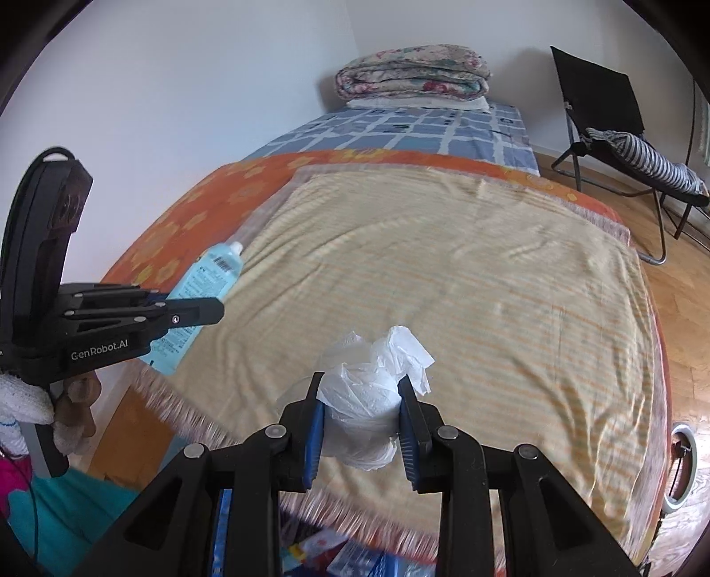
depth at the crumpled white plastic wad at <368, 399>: 9.4cm.
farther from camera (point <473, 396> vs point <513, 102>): Point <513, 102>.
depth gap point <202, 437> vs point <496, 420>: 3.1cm.
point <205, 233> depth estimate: 47.0cm.
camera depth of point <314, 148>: 74.4cm.
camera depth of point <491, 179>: 39.1cm.
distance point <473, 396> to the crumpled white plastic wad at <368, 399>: 14.7cm.
